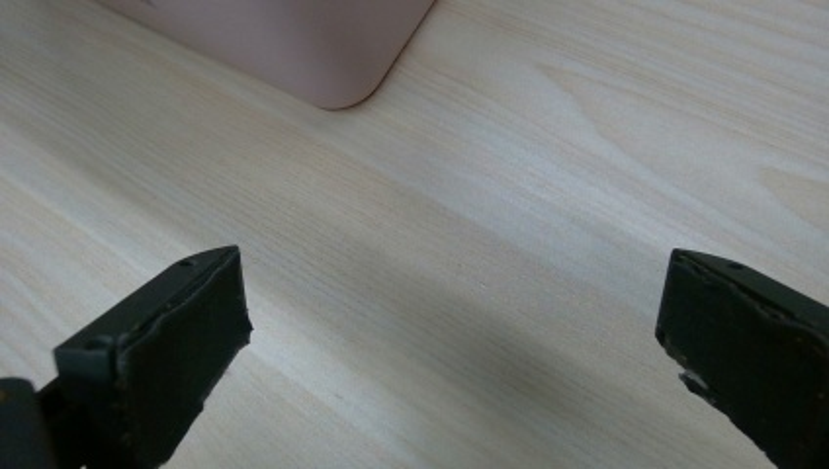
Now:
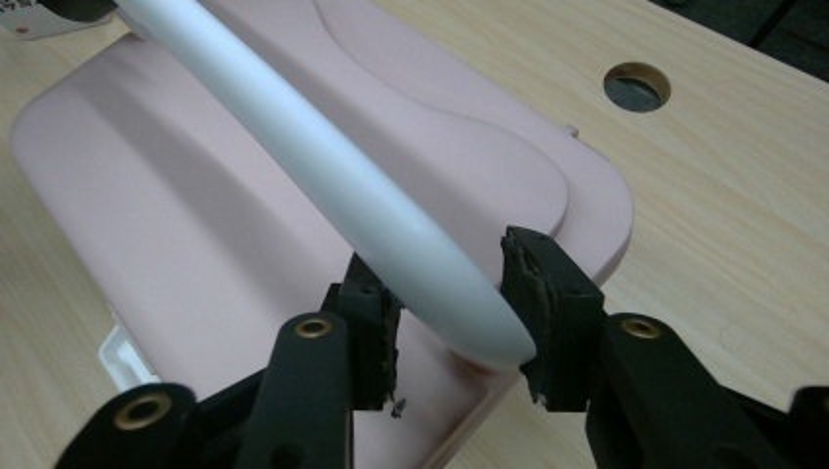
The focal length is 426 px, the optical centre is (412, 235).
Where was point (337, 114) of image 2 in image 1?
out of view
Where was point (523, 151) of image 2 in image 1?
out of view
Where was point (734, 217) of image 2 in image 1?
out of view
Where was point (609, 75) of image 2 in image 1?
out of view
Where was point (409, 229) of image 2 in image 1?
out of view
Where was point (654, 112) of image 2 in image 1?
out of view
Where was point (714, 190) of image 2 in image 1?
out of view
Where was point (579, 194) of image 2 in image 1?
out of view
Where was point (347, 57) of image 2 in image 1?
out of view
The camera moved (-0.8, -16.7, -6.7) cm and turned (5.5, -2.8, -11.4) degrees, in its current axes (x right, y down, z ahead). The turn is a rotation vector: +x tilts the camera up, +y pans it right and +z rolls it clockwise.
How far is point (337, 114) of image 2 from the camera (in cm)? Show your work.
Match in image 1: out of view, so can't triangulate
Estimated depth ≈ 16.7 cm
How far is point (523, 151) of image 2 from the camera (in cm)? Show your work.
Match in image 1: out of view, so can't triangulate
Estimated depth ≈ 15.8 cm
